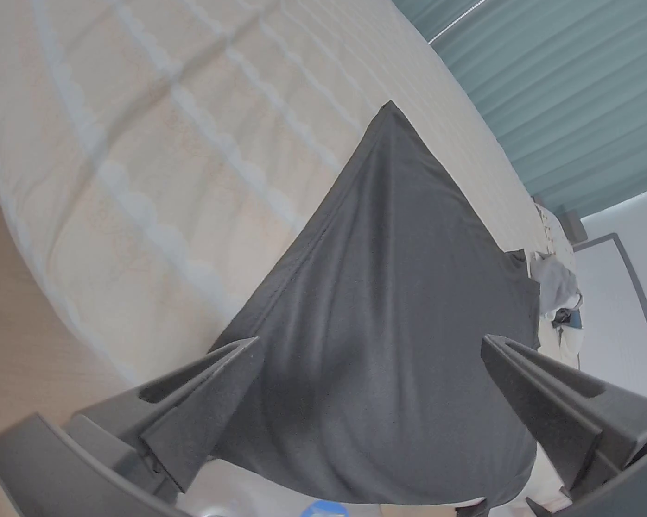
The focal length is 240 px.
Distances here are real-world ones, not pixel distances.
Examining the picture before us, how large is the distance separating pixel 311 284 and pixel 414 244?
13.9 cm

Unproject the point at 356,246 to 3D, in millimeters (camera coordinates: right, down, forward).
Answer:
(28, -11, 209)

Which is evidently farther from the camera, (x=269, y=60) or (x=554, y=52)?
(x=554, y=52)

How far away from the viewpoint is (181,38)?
0.15m

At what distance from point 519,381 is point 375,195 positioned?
20.8 cm

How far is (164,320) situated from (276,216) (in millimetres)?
100

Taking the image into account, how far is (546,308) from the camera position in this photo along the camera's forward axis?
49.4cm

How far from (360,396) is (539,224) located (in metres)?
1.37

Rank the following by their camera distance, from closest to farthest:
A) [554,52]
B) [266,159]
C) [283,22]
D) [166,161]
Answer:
1. [166,161]
2. [266,159]
3. [283,22]
4. [554,52]

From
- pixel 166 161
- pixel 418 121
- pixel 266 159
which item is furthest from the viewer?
pixel 418 121

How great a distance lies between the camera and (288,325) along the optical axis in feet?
0.53

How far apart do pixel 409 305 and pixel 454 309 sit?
0.299 feet

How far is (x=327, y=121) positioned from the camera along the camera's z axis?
233mm

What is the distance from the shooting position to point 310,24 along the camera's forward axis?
0.887ft

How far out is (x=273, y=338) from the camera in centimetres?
15.3

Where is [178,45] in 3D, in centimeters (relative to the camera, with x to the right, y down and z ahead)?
(-13.9, -17.7, 14.9)

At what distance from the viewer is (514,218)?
613mm

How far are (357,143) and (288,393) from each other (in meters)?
0.24

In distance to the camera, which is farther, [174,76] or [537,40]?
[537,40]

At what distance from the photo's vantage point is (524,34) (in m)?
0.67

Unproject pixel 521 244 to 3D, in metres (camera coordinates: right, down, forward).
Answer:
(0.589, -0.025, 0.572)

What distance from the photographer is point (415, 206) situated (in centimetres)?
27.6

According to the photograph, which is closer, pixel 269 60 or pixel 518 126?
pixel 269 60
